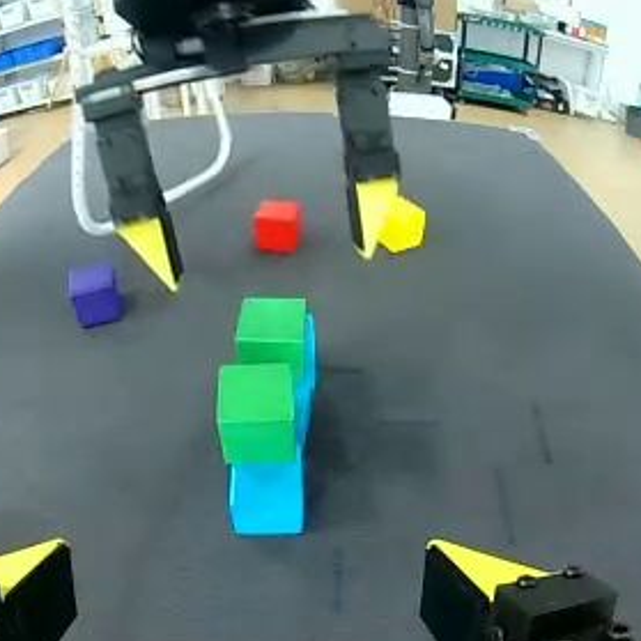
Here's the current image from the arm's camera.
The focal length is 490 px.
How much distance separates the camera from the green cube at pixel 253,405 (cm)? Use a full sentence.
Seen from the camera, the green cube at pixel 253,405 lies at a depth of 18.6cm.
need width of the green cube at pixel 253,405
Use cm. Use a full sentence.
From the image, the width of the green cube at pixel 253,405 is estimated at 2.9cm.
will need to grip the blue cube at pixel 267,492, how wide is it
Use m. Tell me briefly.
The width of the blue cube at pixel 267,492 is 0.030m.
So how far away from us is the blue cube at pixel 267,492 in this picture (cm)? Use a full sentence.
Measured from the camera, the blue cube at pixel 267,492 is 19.4cm away.
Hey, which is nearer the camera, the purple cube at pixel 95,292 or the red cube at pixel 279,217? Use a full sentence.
Comparing the purple cube at pixel 95,292 and the red cube at pixel 279,217, the smaller distance from the camera belongs to the purple cube.
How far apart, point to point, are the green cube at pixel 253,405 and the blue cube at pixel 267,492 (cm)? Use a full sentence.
Between the green cube at pixel 253,405 and the blue cube at pixel 267,492, the distance is 3.8cm.
